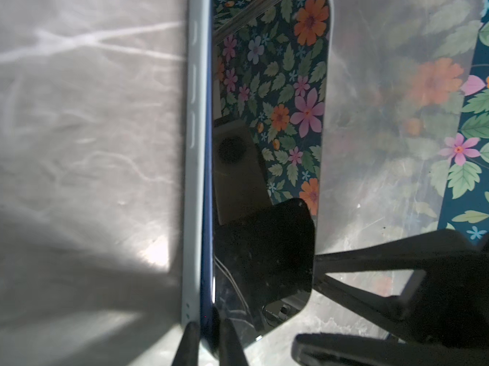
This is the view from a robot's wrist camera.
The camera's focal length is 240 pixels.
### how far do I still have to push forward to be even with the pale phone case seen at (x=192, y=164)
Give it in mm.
about 24 millimeters

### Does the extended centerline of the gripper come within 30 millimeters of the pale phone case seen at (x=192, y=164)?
no

